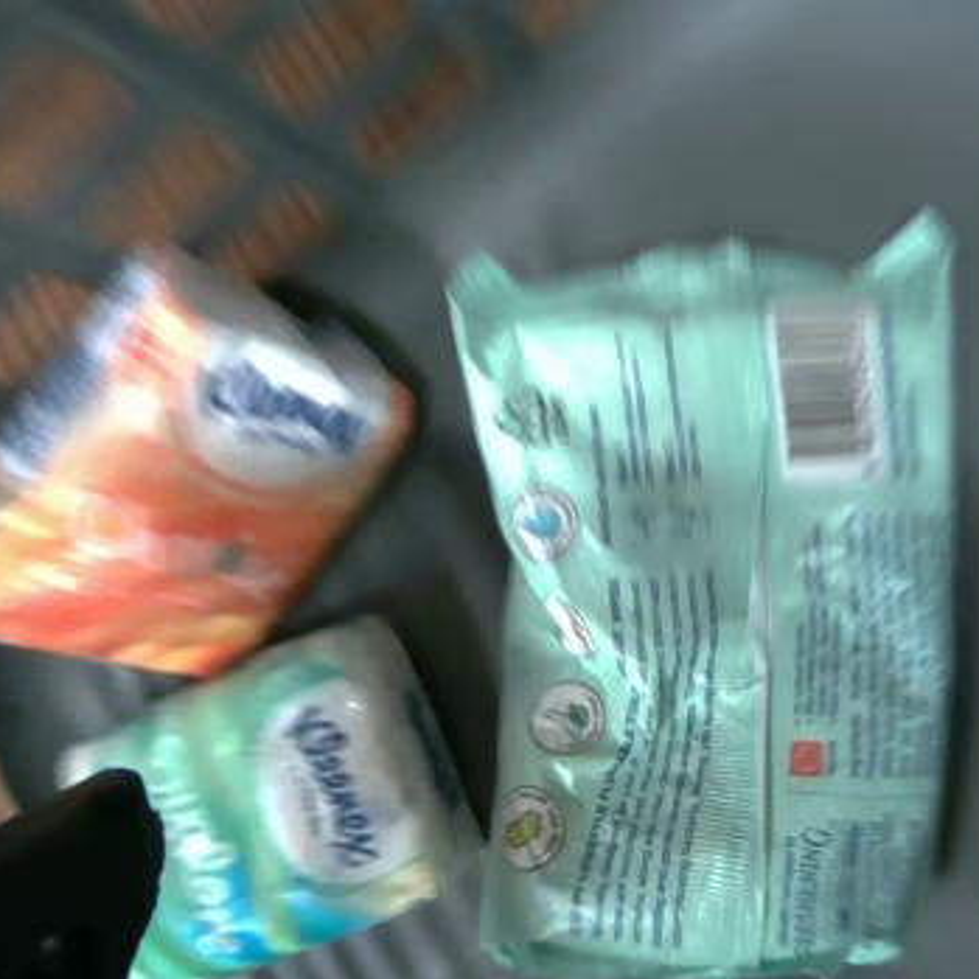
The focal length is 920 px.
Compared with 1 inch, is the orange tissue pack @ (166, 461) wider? yes
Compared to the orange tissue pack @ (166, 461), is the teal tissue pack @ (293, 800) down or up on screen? down
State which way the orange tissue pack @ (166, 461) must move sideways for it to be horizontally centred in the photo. right
